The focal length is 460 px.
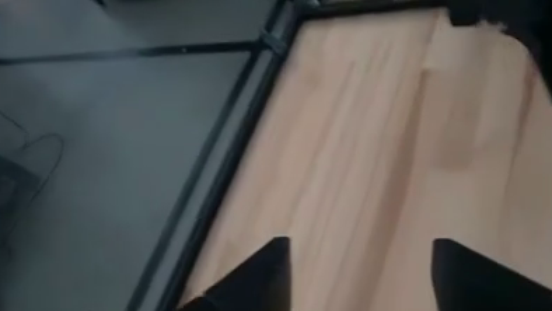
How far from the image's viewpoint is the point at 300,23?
822mm

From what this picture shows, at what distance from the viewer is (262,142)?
715 mm

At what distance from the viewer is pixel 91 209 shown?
2290 millimetres

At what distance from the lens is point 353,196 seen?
1.896ft

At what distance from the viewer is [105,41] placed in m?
3.24

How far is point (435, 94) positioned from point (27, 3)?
4615mm

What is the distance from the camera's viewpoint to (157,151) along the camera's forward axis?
2.28 meters

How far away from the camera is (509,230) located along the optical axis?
1.492ft

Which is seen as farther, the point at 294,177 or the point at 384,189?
the point at 294,177

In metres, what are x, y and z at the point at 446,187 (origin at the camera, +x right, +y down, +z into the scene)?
(0.202, 0.037, 0.519)

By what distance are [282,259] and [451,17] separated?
371mm

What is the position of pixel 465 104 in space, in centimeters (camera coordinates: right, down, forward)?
(24.3, -6.6, 56.4)

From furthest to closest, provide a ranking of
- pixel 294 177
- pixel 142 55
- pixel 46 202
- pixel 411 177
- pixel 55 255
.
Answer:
pixel 142 55 > pixel 46 202 > pixel 55 255 > pixel 294 177 > pixel 411 177

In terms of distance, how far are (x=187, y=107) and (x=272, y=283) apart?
2.34m

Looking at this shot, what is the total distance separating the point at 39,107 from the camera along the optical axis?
3.16 metres

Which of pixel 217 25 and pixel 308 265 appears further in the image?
pixel 217 25

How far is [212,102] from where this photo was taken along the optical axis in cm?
227.7

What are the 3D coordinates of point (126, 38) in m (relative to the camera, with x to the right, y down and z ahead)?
(-0.960, -0.756, 3.107)

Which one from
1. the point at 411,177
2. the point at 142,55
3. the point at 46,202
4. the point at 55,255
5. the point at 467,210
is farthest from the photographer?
the point at 142,55

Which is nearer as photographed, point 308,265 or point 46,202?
point 308,265

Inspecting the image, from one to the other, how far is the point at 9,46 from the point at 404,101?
4.17 metres

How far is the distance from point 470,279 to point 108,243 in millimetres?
2193

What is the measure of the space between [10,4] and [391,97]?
486.0 cm
